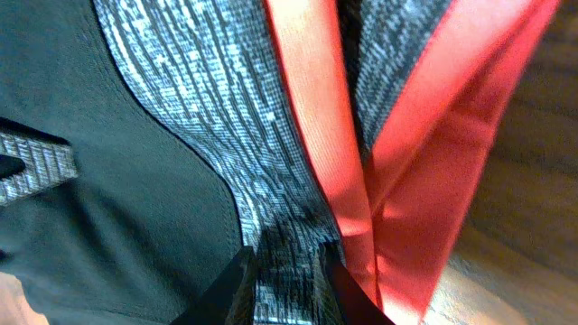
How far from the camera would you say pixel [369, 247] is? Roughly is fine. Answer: 88 mm
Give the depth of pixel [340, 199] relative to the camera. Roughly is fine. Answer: 84 mm
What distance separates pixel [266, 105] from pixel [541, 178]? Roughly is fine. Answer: 78 mm
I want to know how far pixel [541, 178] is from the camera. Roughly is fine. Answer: 79 mm
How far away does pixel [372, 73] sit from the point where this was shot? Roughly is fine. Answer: 75 mm
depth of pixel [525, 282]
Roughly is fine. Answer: 85 mm
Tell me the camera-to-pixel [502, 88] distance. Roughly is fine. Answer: 74 mm
